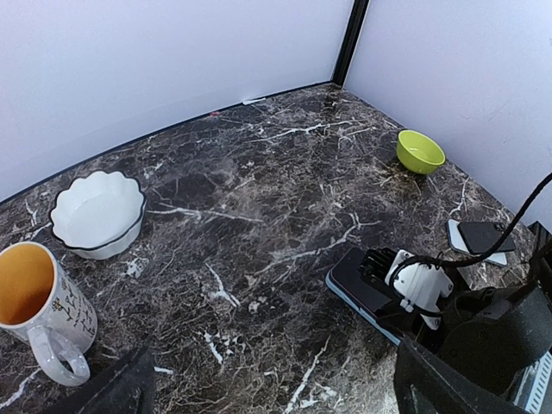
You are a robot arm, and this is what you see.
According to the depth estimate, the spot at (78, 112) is 0.414m from the camera.
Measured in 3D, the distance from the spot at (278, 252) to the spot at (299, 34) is 0.552m.
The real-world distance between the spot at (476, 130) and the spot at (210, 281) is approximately 0.719m.
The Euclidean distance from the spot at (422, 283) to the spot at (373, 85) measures 0.734m.
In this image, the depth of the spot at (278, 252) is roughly 0.397m.
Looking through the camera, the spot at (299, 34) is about 0.646m away.
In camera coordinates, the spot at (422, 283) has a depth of 0.238m.
